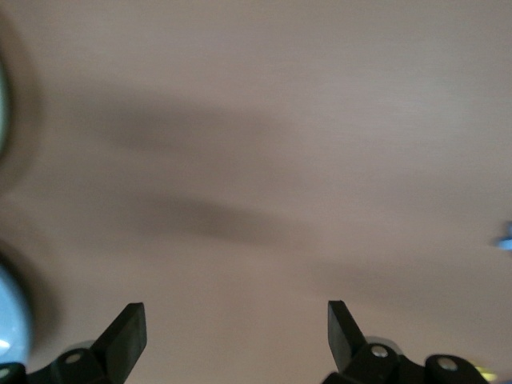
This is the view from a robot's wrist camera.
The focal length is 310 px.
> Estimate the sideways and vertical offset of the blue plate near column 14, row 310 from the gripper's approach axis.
21.1 centimetres to the left; 6.1 centimetres down
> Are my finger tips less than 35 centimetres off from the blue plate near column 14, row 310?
yep
